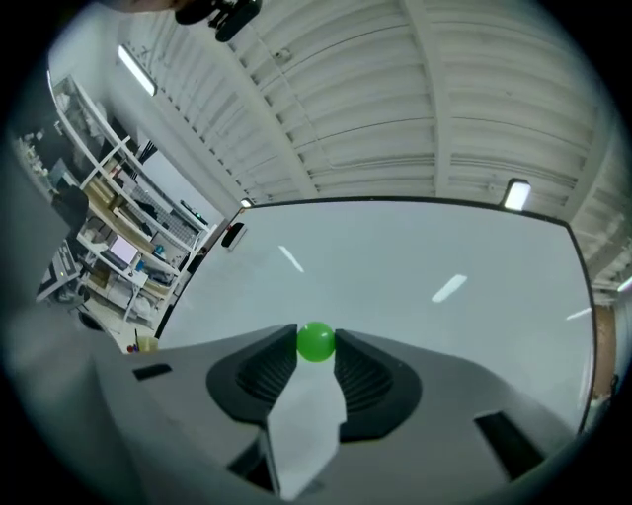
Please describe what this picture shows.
A wide-angle view from a gripper shows a small green ball between its black fingers, with a large white board, cluttered shelving and a white ribbed ceiling in the background.
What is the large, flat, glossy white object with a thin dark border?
It appears to be a whiteboard.
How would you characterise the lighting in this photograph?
Bright, from overhead lights
Could you estimate how far the point at 317,340 is from the camera? Use a full sentence.
The point at 317,340 appears at a camera distance of 3.8 inches.
